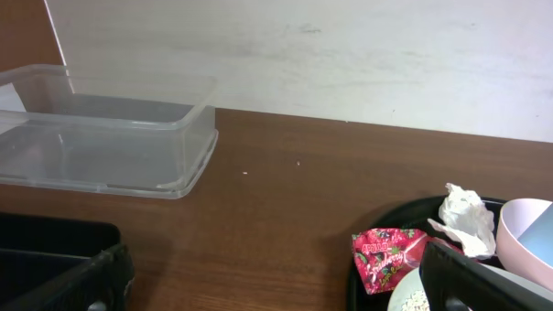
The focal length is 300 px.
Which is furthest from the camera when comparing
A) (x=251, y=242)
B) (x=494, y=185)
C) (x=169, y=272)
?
(x=494, y=185)

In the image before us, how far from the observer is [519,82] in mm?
544

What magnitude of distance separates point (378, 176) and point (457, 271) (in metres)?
0.394

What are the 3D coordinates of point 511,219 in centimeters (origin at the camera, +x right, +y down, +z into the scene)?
(25.5, 6.9, 31.7)

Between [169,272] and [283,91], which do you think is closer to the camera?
[169,272]

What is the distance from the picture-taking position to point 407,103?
594mm

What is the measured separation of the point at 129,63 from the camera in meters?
0.638

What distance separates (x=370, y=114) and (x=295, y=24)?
0.774 ft

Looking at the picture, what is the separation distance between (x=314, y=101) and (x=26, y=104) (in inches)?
21.31

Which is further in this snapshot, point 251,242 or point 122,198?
point 122,198

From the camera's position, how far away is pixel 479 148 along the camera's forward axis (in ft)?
1.811

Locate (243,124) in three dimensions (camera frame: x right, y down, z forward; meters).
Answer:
(-0.066, -0.061, 0.588)

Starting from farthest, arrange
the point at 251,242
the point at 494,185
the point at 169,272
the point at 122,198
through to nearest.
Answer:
the point at 494,185, the point at 122,198, the point at 251,242, the point at 169,272

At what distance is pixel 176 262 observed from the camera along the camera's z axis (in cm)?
30.2

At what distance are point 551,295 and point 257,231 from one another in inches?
11.07

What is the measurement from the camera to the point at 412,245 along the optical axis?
304mm

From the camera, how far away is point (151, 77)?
626 millimetres

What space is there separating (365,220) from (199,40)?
0.467 meters

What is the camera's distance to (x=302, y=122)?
0.615 m

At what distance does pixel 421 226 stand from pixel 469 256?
0.232 ft

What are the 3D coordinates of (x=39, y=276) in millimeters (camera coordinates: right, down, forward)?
(-217, 111, 272)

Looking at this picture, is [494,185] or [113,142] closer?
[113,142]

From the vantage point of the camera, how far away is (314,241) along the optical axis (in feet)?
1.106
